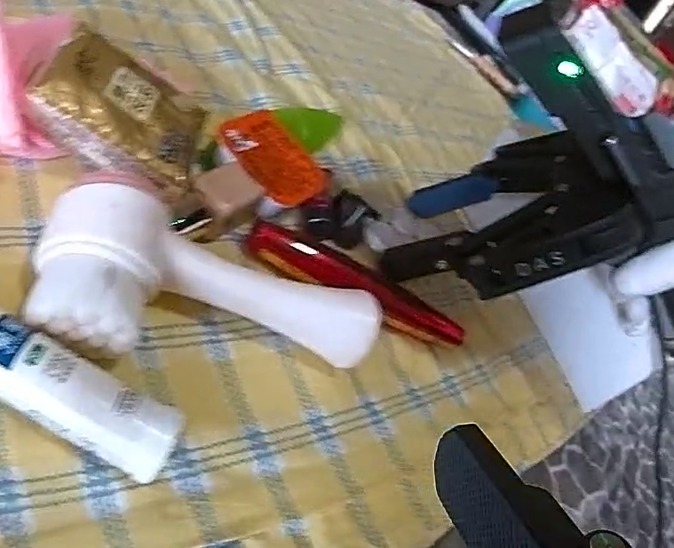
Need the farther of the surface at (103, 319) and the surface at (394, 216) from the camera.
the surface at (394, 216)
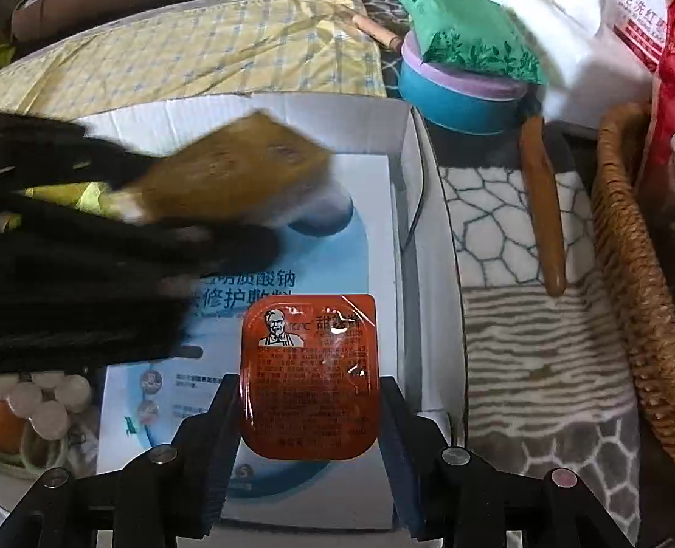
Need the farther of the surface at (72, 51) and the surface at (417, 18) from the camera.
the surface at (72, 51)
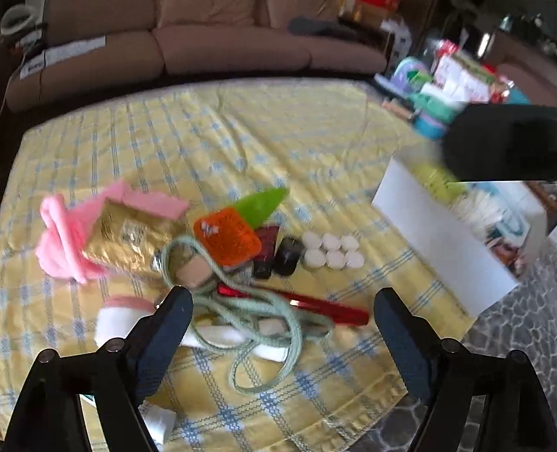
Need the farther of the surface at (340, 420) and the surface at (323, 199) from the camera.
the surface at (323, 199)
